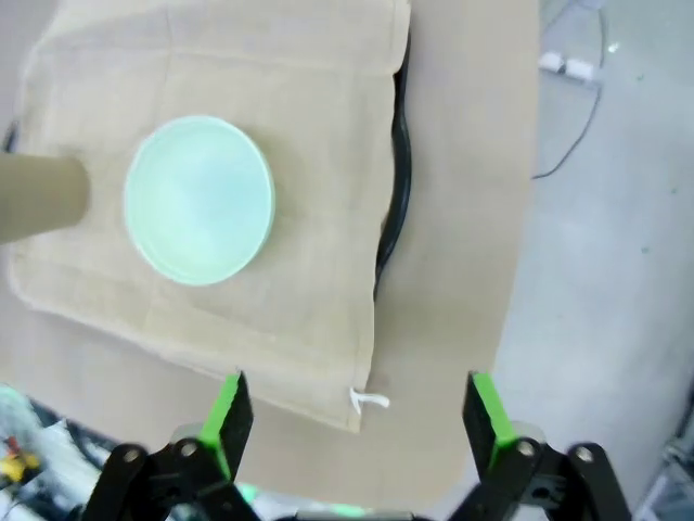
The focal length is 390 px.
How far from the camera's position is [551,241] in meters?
1.128

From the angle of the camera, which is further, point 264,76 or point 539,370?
point 539,370

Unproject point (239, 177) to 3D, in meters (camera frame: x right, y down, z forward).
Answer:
(-0.082, -0.067, 0.274)

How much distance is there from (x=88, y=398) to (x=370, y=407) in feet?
1.064

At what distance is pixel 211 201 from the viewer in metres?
0.283

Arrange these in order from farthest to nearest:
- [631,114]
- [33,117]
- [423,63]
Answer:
[631,114] → [33,117] → [423,63]

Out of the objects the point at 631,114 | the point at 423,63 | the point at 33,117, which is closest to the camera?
the point at 423,63

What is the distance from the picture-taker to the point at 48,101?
0.946 ft

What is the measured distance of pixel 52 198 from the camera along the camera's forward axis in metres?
0.258

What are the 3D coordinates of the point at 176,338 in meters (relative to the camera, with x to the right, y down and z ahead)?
(-0.151, 0.059, 0.313)

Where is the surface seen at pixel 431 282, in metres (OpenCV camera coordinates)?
(0.060, 0.010, 0.296)

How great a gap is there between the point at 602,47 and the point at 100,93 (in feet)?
4.571

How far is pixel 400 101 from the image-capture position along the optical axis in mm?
249

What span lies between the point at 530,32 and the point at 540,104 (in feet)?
3.206

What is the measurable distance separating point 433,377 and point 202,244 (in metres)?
0.211

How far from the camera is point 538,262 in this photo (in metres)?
1.146

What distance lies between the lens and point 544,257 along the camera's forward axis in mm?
1141

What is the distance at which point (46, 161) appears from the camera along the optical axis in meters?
0.257

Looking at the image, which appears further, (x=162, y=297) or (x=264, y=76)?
(x=162, y=297)

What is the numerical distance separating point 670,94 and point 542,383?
45.00 inches

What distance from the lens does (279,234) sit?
29.5 cm

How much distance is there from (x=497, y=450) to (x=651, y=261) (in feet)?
4.628

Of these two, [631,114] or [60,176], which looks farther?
[631,114]
